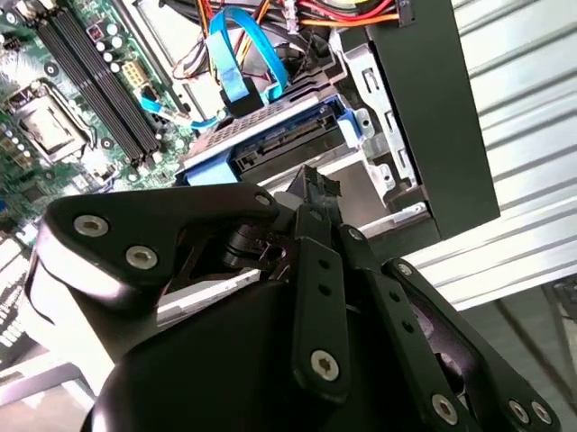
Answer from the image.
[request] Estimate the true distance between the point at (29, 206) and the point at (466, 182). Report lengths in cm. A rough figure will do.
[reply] 41cm.
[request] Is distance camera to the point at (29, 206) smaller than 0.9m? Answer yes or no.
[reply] Yes.
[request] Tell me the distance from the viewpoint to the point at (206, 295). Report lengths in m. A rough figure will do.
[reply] 0.24m.
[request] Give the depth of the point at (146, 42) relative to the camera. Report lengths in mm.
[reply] 303mm.
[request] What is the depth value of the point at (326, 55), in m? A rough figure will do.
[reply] 0.28m.
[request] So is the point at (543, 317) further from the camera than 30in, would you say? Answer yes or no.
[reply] Yes.
